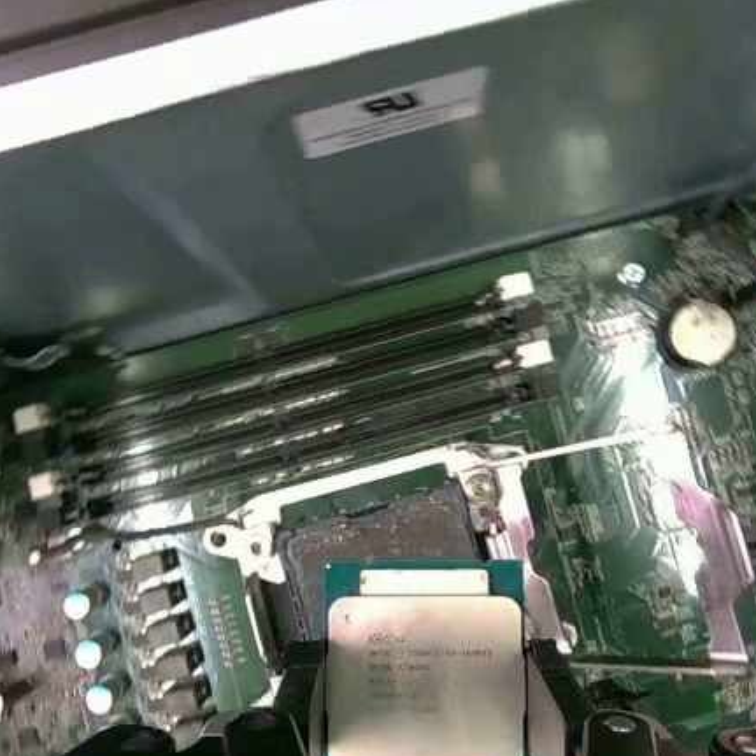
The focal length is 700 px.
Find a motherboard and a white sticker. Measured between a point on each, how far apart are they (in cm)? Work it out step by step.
Motherboard: at (100, 544), depth ~ 21.7 cm
White sticker: at (409, 107), depth ~ 11.0 cm
Difference across the image ~ 13.1 cm
Depth difference = 21.7 - 11.0 = 10.7 cm
Total distance = sqrt(difference across the image**2 + depth difference**2) = sqrt(13.1**2 + 10.7**2) = 16.9 cm
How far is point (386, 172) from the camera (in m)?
0.136
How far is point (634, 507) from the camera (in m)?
0.214
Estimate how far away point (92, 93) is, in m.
0.071
